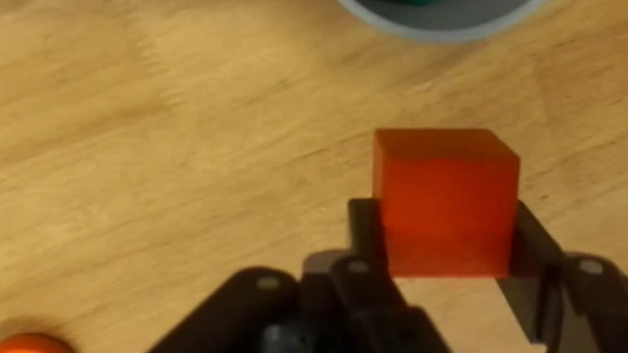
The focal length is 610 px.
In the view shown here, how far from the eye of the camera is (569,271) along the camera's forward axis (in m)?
0.125

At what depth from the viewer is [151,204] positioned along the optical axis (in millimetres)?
234

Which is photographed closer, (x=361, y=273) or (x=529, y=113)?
(x=361, y=273)

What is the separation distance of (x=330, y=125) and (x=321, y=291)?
11.6 cm

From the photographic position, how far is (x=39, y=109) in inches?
8.49

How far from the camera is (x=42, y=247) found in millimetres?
234

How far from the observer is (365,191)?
0.806 ft

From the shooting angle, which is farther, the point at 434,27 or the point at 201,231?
the point at 201,231

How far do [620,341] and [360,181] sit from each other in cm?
15.4

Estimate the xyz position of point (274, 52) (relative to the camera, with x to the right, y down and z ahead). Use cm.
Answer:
(-1.4, -4.5, 22.0)

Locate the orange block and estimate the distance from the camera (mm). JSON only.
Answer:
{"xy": [450, 216], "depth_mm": 148}

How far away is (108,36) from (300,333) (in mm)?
139

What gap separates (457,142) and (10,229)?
16.9cm

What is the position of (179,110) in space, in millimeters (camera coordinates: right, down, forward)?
(-49, -24, 223)

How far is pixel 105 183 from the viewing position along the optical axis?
0.229 meters

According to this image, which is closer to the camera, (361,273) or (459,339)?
(361,273)

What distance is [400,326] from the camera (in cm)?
9.9

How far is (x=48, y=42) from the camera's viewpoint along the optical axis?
0.683 feet
